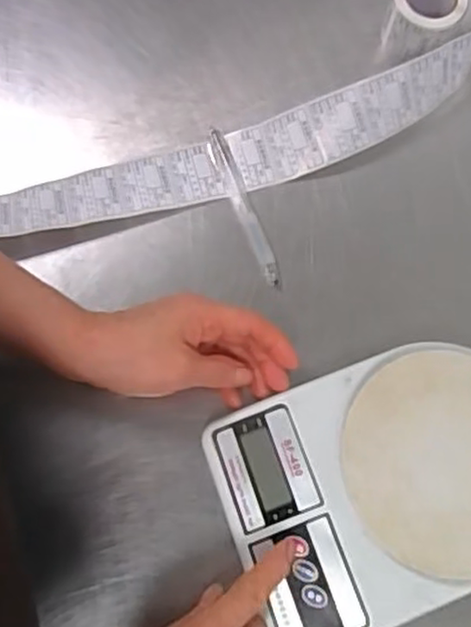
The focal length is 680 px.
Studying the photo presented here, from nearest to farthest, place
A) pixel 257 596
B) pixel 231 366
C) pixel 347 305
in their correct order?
1. pixel 257 596
2. pixel 231 366
3. pixel 347 305

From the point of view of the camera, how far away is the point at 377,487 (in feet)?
1.469

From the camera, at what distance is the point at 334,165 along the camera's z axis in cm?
52.0

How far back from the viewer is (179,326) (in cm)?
42.3

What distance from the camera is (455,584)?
443 millimetres

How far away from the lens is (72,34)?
553 mm

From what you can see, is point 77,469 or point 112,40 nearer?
point 77,469

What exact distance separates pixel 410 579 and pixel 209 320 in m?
0.200

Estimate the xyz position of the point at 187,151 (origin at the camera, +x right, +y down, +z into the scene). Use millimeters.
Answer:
(-38, -130, 524)

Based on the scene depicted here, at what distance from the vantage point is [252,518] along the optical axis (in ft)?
1.507

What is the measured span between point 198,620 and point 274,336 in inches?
6.54

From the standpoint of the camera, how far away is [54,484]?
0.482 metres

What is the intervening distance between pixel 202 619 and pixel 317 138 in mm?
328

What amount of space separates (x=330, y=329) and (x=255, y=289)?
6.2 cm

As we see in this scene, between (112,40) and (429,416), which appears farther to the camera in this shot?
(112,40)

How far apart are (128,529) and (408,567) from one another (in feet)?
0.591

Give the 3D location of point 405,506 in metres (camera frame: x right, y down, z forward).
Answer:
(0.106, 0.117, 0.442)

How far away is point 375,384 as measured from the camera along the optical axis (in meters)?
0.456

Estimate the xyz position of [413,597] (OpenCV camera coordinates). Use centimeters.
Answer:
(11.0, 17.0, 44.5)

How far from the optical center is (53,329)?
0.417 metres

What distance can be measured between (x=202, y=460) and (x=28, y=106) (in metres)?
0.310

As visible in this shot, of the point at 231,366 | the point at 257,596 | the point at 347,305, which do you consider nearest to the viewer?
the point at 257,596
